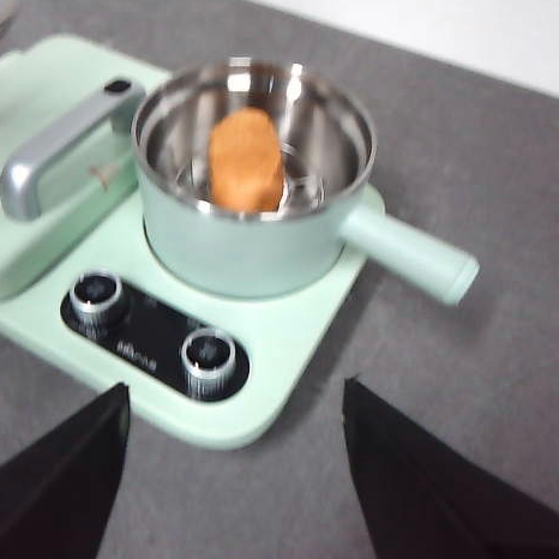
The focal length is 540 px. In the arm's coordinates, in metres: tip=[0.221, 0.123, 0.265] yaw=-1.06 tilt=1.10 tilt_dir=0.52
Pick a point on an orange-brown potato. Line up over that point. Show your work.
Orange-brown potato: pixel (244, 144)
Going straight down, the gripper lands: below the image
Offset right in the image ≈ 0.003 m
Offset up in the image ≈ 0.228 m
Image right, in the arm's axes = (cos(yaw), sin(yaw)) = (cos(-1.06), sin(-1.06)) = (0.489, -0.872)
Image up, in the arm's axes = (-sin(yaw), cos(yaw)) = (0.872, 0.489)
Move = offset right × image right + offset up × image up = 0.003 × (0.489, -0.872) + 0.228 × (0.872, 0.489) = (0.200, 0.109) m
New position = tip + move = (0.221, 0.123) + (0.200, 0.109) = (0.421, 0.232) m
Distance to move = √(0.200² + 0.109²) = 0.228 m
Lined up before moving (within 0.02 m)? 0.228 ≥ 0.02, so no
